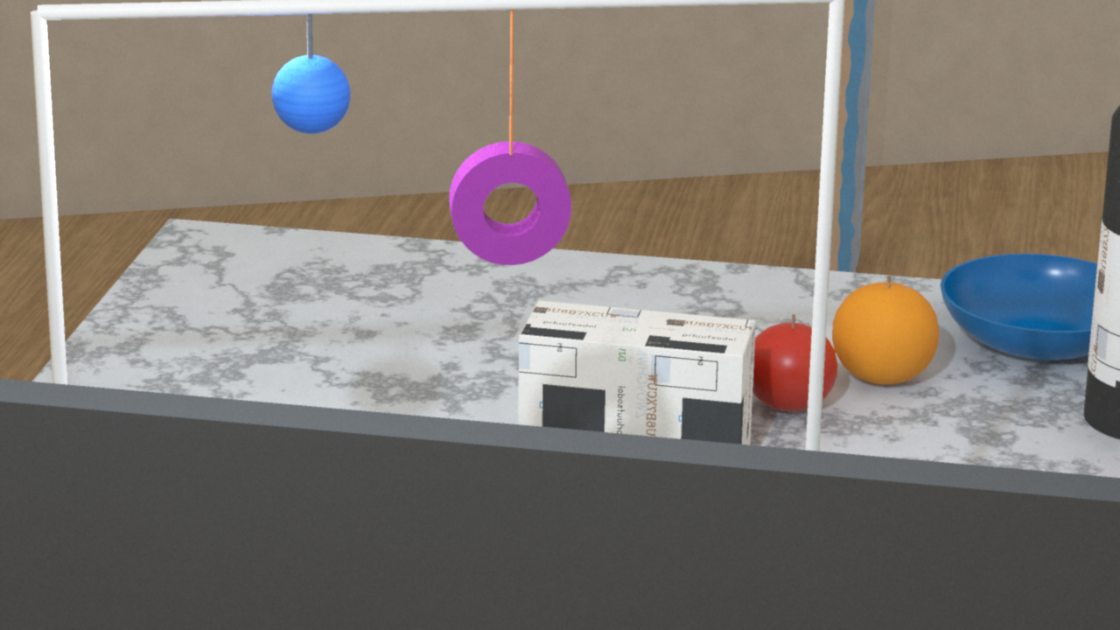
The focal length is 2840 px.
From the ball at (x=311, y=94) to the box at (x=637, y=372) it is 0.51 m.
With the ball at (x=311, y=94) set to zero depth, the box at (x=637, y=372) sits at 0.45 m.
The distance between the lens and the bowl at (x=1025, y=304) is 2.29 m.
Point (x=139, y=545) has a depth from the camera of 1.10 m.
Relative to the camera, point (x=499, y=225) sits at a depth of 1.61 m.
The estimated depth of point (x=886, y=130) from the camera is 5.22 m.
Point (x=553, y=17) sits 5.00 m from the camera.
Along the optical axis, point (x=57, y=289) lies beyond point (x=1042, y=472) by 0.53 m.
